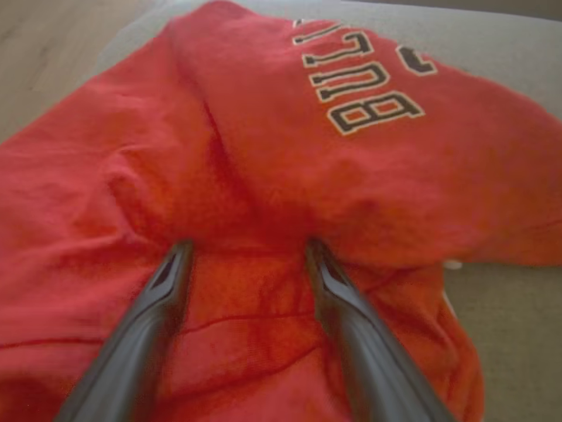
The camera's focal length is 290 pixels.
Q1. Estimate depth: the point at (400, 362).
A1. Close to 6.4 cm.

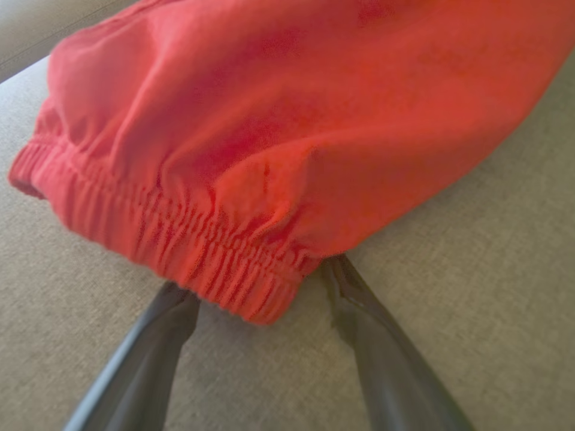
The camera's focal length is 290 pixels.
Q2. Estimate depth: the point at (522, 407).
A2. Close to 8.3 cm.

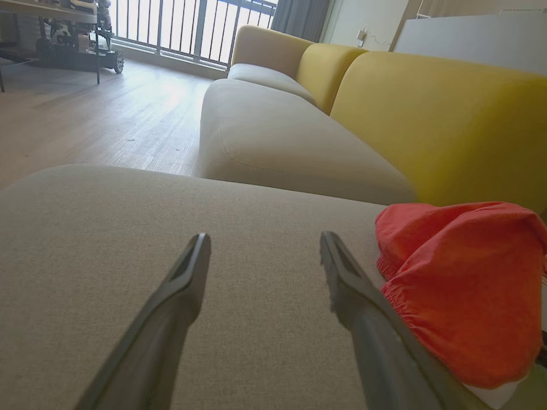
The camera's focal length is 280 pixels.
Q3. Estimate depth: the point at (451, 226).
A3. Close to 24.5 cm.

